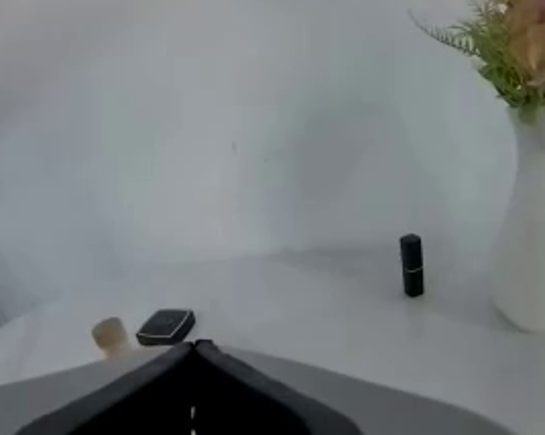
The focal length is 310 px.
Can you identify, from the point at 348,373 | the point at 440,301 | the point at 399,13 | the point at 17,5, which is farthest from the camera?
the point at 17,5

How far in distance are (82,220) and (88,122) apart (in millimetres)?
296

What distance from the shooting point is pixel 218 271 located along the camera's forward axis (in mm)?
566

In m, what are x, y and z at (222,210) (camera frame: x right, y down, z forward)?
(-0.094, -0.013, 0.584)

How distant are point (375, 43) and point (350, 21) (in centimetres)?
4.8

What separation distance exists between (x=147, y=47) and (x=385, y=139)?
46.5cm

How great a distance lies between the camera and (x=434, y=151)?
42.6 cm

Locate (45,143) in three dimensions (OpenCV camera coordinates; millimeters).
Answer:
(-658, -214, 724)

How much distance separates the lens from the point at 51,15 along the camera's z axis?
0.560 meters

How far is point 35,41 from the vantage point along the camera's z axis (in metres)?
0.607

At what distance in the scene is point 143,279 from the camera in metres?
0.605

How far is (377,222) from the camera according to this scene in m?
0.490

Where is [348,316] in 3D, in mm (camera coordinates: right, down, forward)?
(91, 115, 364)

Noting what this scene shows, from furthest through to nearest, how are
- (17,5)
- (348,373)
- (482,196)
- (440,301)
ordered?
(17,5)
(482,196)
(440,301)
(348,373)

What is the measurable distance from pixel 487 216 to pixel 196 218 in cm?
50.6

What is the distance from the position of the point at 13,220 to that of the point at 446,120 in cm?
141.7

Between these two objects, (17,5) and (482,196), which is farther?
(17,5)

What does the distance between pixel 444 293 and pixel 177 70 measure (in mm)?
543

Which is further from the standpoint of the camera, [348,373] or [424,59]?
[424,59]

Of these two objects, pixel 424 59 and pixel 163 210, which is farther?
pixel 163 210

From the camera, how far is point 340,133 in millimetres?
462

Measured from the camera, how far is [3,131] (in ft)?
2.634

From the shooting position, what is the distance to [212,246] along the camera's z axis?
2.039 feet
